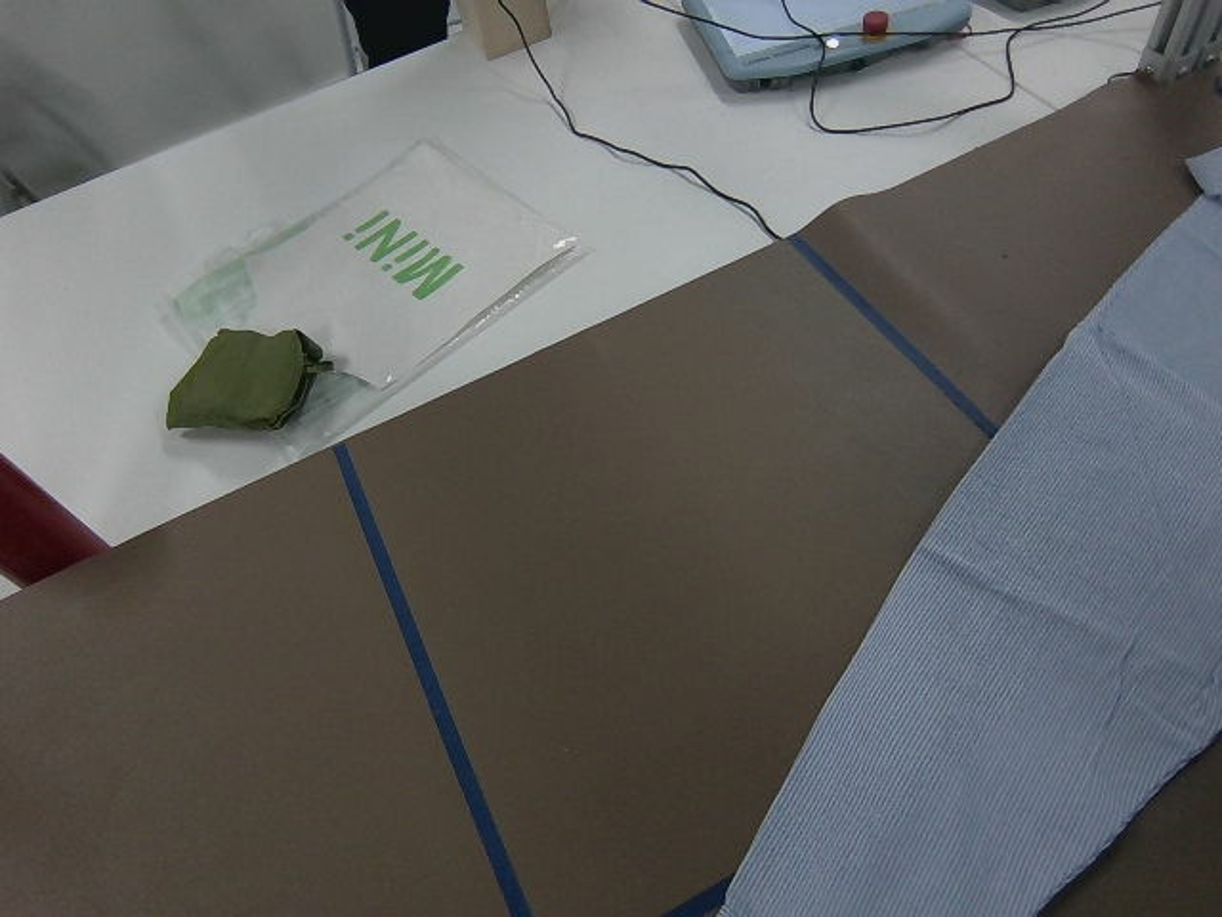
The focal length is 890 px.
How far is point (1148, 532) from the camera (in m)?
0.538
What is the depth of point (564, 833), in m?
0.484
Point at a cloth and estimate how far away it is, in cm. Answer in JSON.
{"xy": [249, 383], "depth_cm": 80.7}
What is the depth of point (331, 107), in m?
1.125
